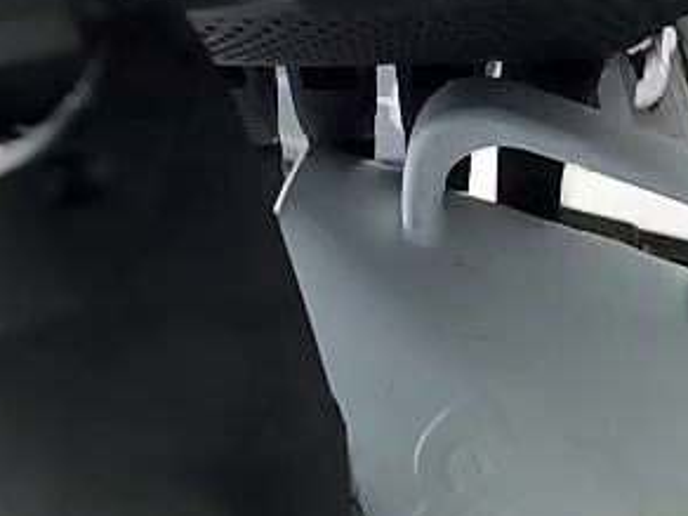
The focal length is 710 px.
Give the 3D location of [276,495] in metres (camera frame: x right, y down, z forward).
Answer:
(-0.006, 0.022, 0.065)

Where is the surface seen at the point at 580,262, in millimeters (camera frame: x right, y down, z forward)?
(36, 1, 108)

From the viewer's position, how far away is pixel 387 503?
0.323 feet

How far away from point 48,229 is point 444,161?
6.1cm

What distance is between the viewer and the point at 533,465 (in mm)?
99

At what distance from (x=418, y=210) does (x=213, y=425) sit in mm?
53

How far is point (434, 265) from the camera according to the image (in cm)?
10.7

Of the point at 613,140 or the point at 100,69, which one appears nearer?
the point at 100,69

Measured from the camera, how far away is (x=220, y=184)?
0.184ft

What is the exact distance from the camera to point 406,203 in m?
0.104

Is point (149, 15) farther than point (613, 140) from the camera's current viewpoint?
No

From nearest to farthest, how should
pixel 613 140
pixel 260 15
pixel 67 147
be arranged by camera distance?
pixel 67 147, pixel 260 15, pixel 613 140

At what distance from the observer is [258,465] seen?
63mm

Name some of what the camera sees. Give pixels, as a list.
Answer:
- handle (613, 151)

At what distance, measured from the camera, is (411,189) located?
102mm

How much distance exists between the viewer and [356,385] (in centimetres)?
10.2

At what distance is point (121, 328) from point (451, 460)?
60 millimetres
